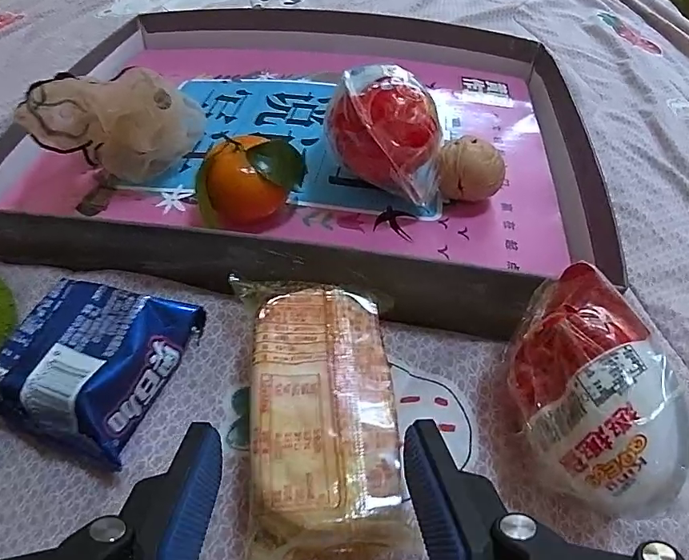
The distance from the camera to the spot at 458,340 comes out to 170 millimetres.
The distance from the camera to the spot at 45,93 comes out to 161 millimetres.
The distance from the camera to the spot at 58,130 comes out to 180 millimetres.
The distance from the camera to the spot at 398,173 comes out to 190 millimetres.
The distance from the camera to the spot at 477,459 comes out to 137 millimetres.
The distance from the camera to the spot at 446,40 comes out to 303 millimetres.
